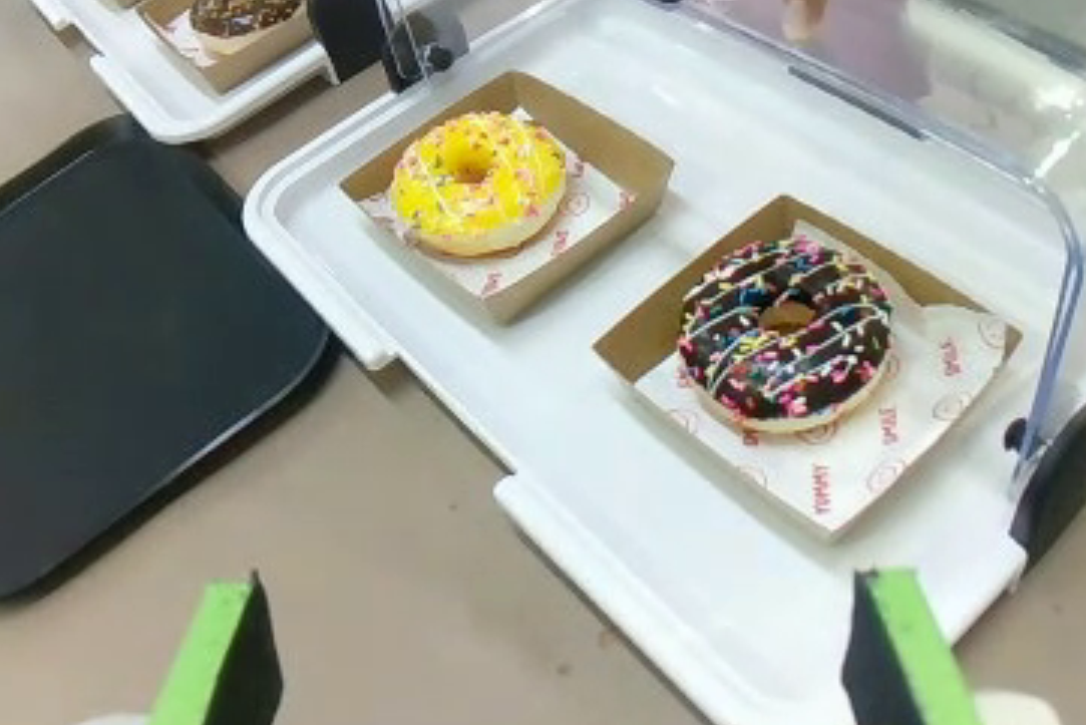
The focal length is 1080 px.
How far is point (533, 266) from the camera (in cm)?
54.9
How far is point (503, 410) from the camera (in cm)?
49.2
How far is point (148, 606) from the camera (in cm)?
46.4
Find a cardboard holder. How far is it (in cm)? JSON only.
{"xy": [609, 148], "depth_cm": 57.8}
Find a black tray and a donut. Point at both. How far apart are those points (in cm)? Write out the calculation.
Black tray: at (73, 347), depth ≈ 60.2 cm
Donut: at (789, 323), depth ≈ 44.7 cm
Gap in the image plane ≈ 37.7 cm
Depth gap = 60.2 − 44.7 = 15.5 cm
Straight-line distance = √(gap in the image plane² + depth gap²) = √(37.7² + 15.5²) = 40.8 cm
